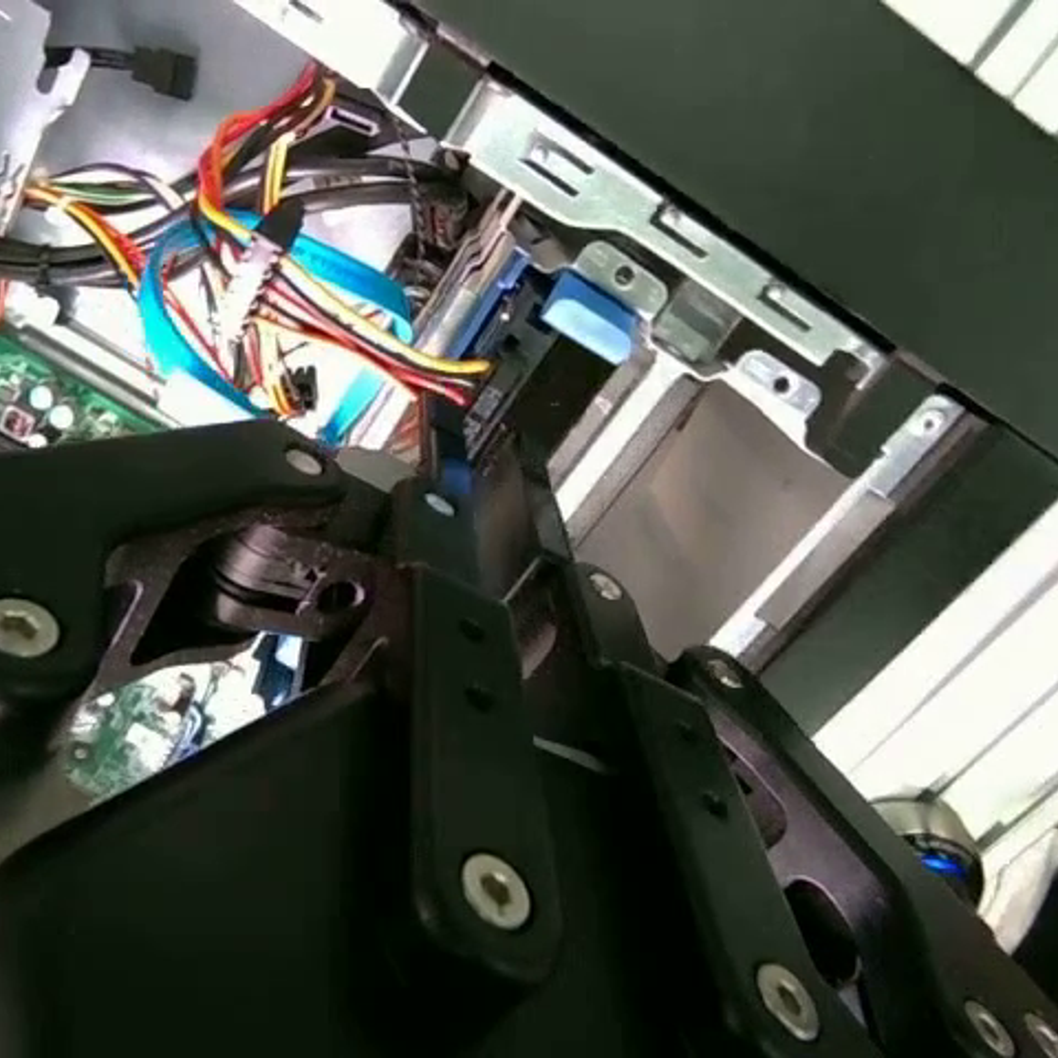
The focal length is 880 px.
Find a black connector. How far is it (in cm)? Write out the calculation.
Position in the image: (168, 71)
Endpoints: (131, 64), (195, 80)
Size in pixels = √((195 − 131)² + (80 − 64)²) = 66 px
Real size ≈ 2.1 cm
Depth = focal length × real size ÷ size in pixels = 880 × 2.1 ÷ 66 = 28.0 cm
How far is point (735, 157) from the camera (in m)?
0.13
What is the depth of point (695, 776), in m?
0.09
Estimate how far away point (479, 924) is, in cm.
6.2
